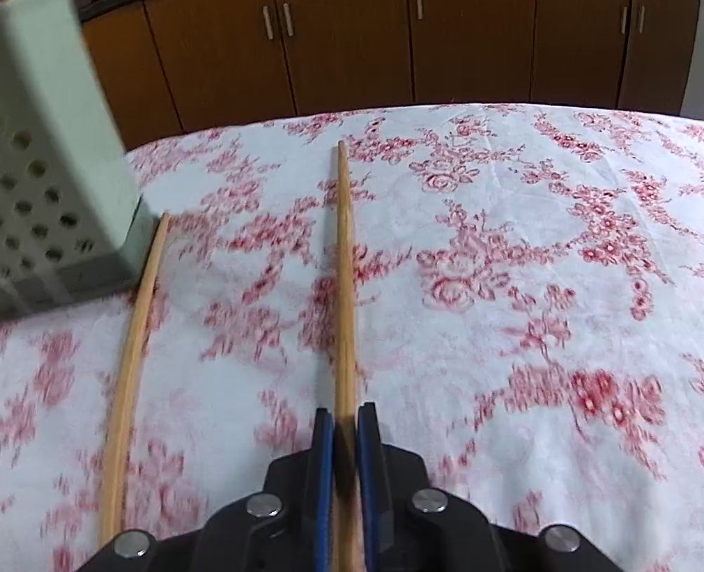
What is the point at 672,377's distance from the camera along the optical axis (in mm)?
124

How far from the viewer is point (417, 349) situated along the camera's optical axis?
14.6cm

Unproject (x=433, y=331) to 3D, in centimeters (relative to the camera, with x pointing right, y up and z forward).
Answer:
(2.9, -1.6, 15.1)

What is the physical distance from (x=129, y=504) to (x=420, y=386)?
104mm

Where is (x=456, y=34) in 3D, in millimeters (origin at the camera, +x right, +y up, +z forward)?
(315, 768, 1113)

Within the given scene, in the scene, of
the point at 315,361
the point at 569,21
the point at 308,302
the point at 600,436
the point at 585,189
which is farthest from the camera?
the point at 569,21

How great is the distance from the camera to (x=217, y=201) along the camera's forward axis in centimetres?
22.4

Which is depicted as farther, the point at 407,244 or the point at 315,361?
the point at 407,244

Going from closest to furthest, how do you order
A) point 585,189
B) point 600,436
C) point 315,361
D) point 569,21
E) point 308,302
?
point 600,436 → point 315,361 → point 308,302 → point 585,189 → point 569,21

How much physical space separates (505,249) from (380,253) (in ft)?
0.180

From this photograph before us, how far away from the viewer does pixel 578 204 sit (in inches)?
7.78

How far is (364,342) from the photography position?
0.150 m

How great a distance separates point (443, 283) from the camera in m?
0.167

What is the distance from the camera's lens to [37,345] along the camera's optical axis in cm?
16.3

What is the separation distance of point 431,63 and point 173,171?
1170 millimetres

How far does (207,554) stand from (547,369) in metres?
0.120

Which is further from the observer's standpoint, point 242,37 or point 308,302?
point 242,37

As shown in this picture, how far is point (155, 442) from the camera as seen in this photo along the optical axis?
5.03 inches

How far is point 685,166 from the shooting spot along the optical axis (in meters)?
0.228

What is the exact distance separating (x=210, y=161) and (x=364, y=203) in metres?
0.116

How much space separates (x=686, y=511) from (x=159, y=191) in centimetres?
29.9

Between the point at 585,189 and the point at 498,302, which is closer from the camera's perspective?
the point at 498,302

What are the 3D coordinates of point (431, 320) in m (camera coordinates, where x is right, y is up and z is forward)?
(0.029, -0.013, 0.154)
